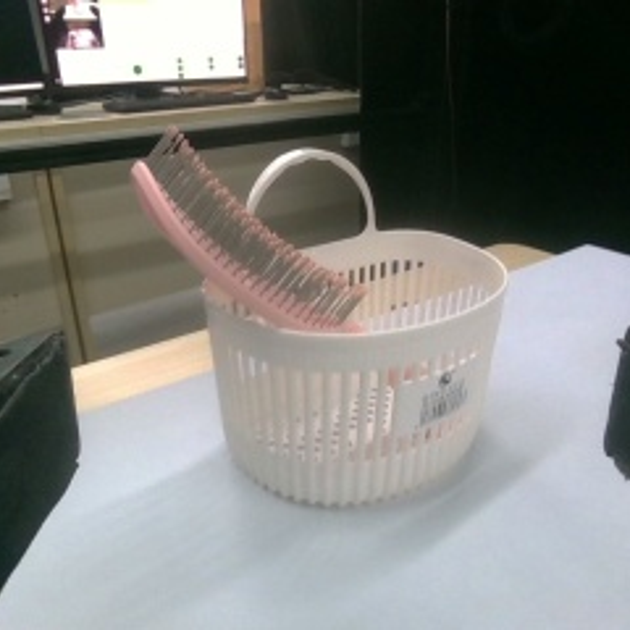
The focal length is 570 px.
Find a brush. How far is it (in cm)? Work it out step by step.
Pixel: (300, 295)
Edges: (216, 283), (264, 227)
Size in the image = √((264 - 216)² + (283 - 227)²) = 74 px
True size ≈ 3.1 cm
Distance = focal length × true size / size in the image = 570 × 3.1 / 74 = 23.9 cm
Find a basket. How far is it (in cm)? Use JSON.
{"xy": [350, 408], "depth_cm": 24.9}
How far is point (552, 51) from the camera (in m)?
1.186
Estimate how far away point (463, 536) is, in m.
0.264
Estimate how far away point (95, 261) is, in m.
1.484
